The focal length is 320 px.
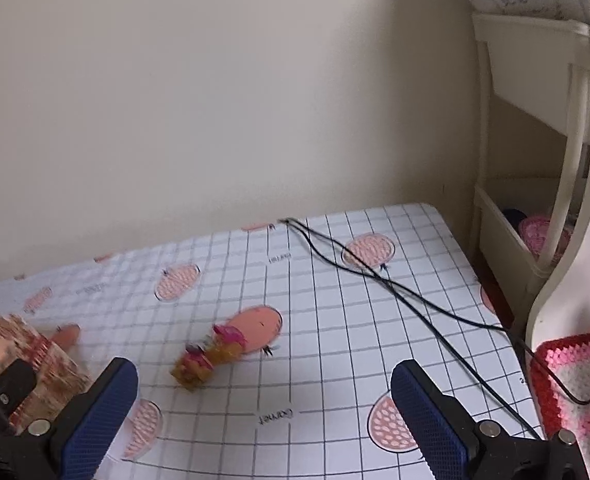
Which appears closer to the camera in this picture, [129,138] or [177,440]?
[177,440]

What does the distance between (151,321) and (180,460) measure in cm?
18.7

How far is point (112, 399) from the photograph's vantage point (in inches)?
3.00

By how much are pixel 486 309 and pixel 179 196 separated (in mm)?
460

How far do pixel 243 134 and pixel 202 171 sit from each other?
0.086 meters

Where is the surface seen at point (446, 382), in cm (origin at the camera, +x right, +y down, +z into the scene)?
(13.8, 12.2, 23.9)

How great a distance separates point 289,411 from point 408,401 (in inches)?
7.32

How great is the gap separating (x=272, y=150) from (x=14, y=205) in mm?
560

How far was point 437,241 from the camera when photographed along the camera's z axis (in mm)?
385

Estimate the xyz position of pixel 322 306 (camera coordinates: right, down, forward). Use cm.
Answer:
(3.0, 7.1, 33.6)

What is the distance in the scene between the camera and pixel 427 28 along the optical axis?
1.089ft

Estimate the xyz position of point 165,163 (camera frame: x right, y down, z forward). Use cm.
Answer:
(-19.6, -12.2, 45.2)

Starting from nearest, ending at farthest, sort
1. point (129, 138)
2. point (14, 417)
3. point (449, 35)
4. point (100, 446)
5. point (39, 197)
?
1. point (100, 446)
2. point (14, 417)
3. point (449, 35)
4. point (129, 138)
5. point (39, 197)

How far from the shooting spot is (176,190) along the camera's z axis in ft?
1.573

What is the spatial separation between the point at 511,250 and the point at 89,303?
0.618 m

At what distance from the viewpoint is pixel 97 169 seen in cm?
44.9

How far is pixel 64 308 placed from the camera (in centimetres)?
40.7

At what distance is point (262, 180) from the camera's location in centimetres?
47.1

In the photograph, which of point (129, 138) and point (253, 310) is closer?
point (253, 310)

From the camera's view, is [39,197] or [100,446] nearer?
[100,446]

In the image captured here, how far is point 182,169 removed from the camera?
459 mm

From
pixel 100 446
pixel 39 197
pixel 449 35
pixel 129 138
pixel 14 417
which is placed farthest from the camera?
pixel 39 197

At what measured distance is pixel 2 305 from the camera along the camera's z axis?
1.479 feet
